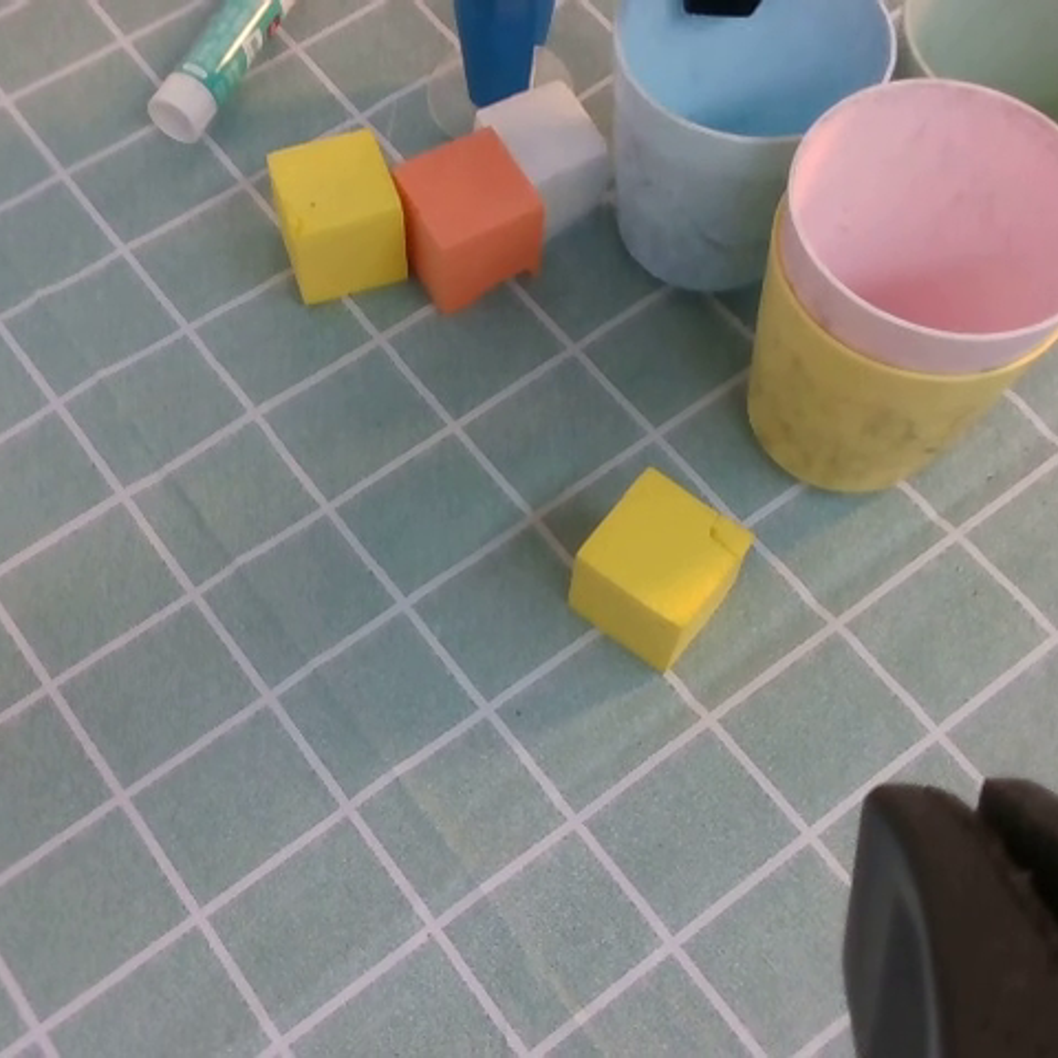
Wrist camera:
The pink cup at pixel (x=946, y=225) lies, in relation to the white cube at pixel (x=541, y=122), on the right side of it in the image.
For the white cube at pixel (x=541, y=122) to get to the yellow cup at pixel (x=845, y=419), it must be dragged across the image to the right.
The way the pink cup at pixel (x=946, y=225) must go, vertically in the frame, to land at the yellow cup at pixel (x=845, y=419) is down.
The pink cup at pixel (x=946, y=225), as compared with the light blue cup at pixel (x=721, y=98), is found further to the right in the image.
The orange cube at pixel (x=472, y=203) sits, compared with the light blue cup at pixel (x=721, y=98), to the left in the photo.
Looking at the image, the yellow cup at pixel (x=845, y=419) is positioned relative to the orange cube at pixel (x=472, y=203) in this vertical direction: down.
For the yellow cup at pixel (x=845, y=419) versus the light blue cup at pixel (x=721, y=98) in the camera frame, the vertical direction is down.
